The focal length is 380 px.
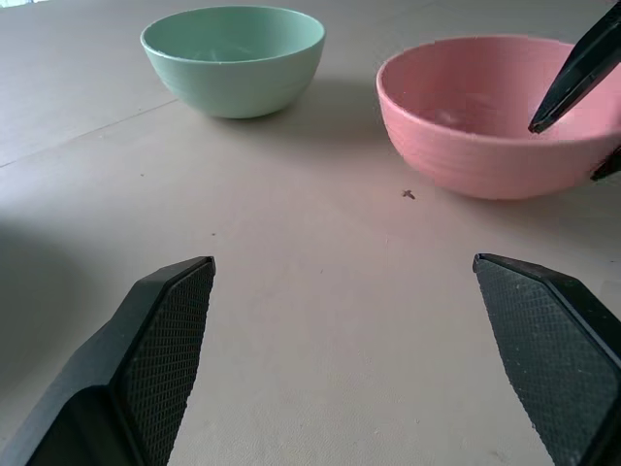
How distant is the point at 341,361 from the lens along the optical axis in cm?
15.6

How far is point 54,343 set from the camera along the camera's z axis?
16.3 centimetres

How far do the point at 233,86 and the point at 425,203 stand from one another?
150 millimetres

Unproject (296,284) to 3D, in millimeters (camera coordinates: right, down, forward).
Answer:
(-7, 24, 185)

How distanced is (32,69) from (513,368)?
494 mm

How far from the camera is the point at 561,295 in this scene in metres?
0.071

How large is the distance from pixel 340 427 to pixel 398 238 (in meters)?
0.103

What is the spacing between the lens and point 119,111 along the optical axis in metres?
0.321

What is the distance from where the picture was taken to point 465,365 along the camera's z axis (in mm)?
153

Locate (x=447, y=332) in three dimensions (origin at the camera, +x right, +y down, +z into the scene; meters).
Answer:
(0.059, 0.042, 0.164)

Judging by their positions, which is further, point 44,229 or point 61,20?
point 61,20

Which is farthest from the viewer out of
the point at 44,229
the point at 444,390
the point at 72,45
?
the point at 72,45

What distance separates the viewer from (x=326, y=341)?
163mm

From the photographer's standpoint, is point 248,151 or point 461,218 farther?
point 248,151

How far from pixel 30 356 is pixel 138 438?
0.439 ft

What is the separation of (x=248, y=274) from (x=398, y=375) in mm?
84

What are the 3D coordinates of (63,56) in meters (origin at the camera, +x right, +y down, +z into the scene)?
(-0.272, -0.197, 0.416)

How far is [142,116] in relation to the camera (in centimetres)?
31.1

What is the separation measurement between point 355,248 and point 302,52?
152 mm

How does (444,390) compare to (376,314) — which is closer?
(444,390)

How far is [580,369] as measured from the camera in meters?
0.064

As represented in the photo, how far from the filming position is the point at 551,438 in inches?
2.78

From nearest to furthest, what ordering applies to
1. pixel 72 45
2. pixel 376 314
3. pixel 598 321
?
pixel 598 321
pixel 376 314
pixel 72 45
